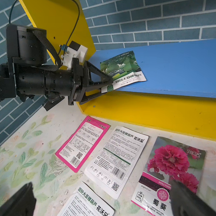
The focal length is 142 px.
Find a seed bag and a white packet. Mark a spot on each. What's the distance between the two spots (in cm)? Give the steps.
Seed bag: pixel (122, 67), depth ≈ 42.5 cm
White packet: pixel (117, 157), depth ≈ 39.9 cm
Offset across the image ≈ 24.1 cm
Depth offset = 42.5 − 39.9 = 2.6 cm
Total distance = √(offset across the image² + depth offset²) = √(24.1² + 2.6²) = 24.2 cm
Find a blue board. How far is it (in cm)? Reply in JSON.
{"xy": [200, 67], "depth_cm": 32.2}
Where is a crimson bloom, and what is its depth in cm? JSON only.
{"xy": [172, 163], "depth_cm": 34.3}
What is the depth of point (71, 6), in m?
0.45
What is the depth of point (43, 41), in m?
0.27
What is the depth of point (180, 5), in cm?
46.4
